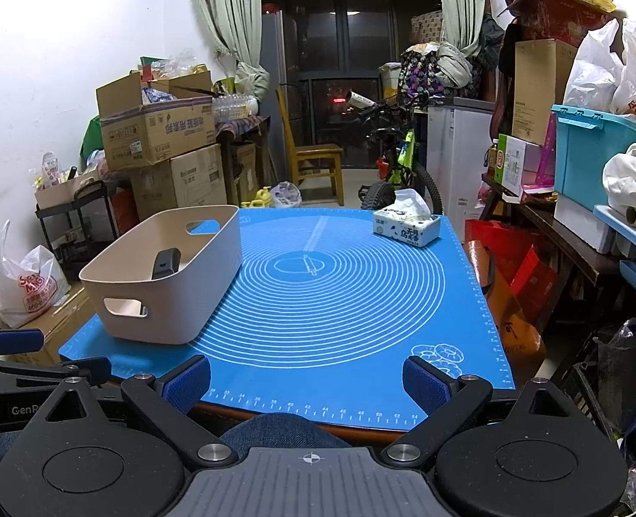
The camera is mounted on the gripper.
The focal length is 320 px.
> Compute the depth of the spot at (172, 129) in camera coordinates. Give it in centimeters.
About 110.1 centimeters from the camera.
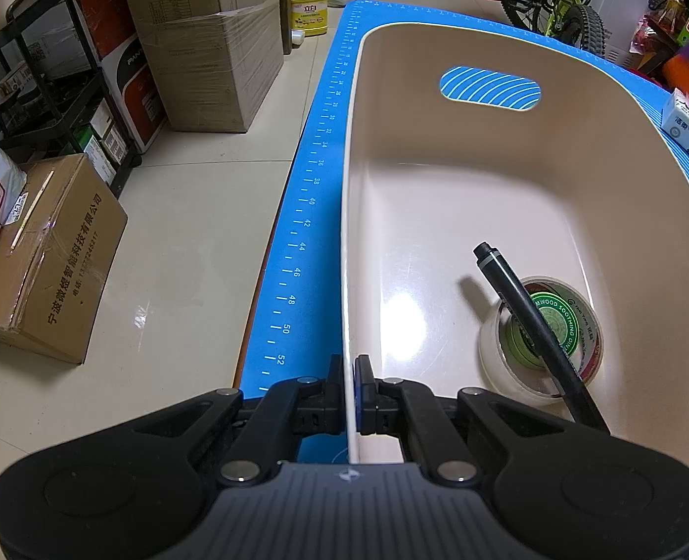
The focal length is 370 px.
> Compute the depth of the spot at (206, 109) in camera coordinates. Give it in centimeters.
About 86.6 centimeters from the camera.
